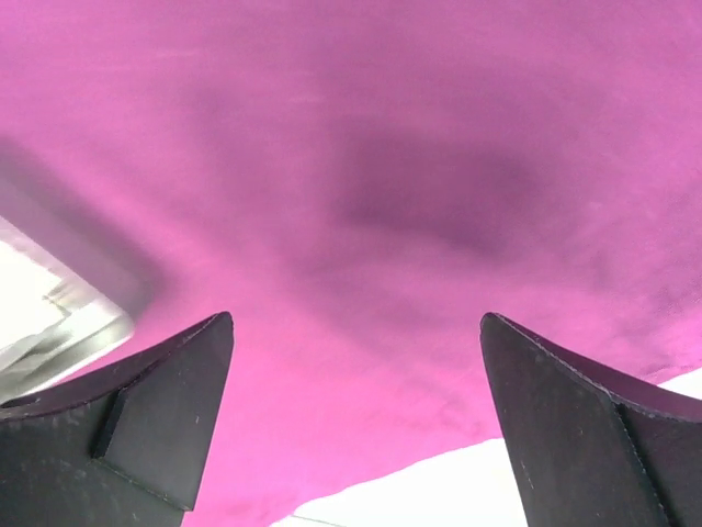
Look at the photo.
The image puts point [555, 266] at a depth of 160 mm.
Of point [440, 472] and point [13, 216], the camera is farther from point [440, 472].
Point [308, 373] appears at a camera distance of 225 mm.
From the camera's viewpoint, the closer of point [406, 456] and point [461, 22] is point [461, 22].
Along the camera's viewing axis, point [598, 497] is 77 mm out.
Point [555, 266] lies at a distance from point [406, 456] of about 165 mm.
